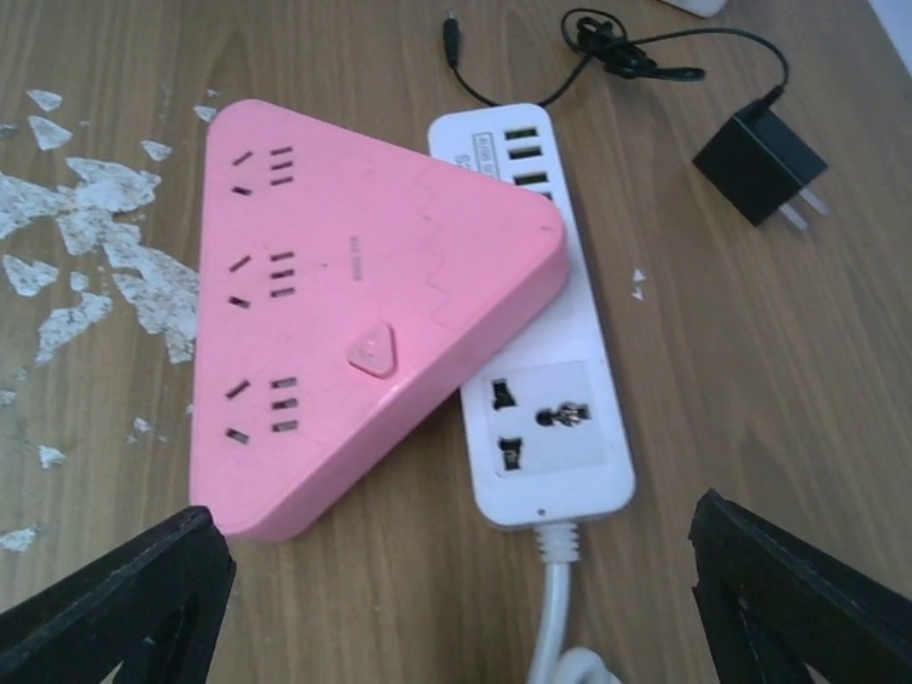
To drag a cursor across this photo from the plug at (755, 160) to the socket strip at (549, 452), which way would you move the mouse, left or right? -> Left
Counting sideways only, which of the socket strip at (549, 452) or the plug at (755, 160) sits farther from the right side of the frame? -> The socket strip
